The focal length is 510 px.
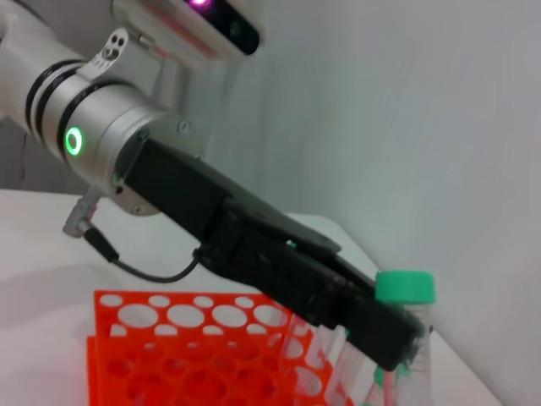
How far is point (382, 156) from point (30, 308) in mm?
452

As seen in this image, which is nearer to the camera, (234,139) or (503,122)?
(503,122)

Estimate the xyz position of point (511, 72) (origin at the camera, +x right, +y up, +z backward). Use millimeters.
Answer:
(229, 128, -503)

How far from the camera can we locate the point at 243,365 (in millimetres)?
374

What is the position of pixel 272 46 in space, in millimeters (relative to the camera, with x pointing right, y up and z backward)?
(-7, 310, -1008)

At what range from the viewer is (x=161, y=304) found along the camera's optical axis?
41.7 cm

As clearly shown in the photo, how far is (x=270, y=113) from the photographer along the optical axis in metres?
0.995

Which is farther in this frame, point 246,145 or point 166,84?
point 166,84

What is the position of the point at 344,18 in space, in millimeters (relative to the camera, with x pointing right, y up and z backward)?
(104, 284, -785)

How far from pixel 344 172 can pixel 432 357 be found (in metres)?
0.319

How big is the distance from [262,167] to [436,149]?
1.562 feet

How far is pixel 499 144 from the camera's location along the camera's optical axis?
510 millimetres

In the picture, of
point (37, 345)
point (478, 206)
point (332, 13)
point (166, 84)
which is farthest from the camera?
point (166, 84)

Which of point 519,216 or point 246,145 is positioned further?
point 246,145

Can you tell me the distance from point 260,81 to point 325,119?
285 millimetres

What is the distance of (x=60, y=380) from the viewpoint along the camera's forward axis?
35.8 cm

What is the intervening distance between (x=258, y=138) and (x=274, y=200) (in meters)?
0.155

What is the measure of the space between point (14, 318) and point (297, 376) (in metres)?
0.221

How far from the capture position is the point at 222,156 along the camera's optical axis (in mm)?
1220

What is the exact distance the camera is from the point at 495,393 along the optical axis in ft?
1.604

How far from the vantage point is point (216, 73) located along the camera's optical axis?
1304 millimetres

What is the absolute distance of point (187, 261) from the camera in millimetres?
539

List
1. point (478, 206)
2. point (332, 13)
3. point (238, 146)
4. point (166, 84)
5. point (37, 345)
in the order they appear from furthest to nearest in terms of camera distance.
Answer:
point (166, 84)
point (238, 146)
point (332, 13)
point (478, 206)
point (37, 345)
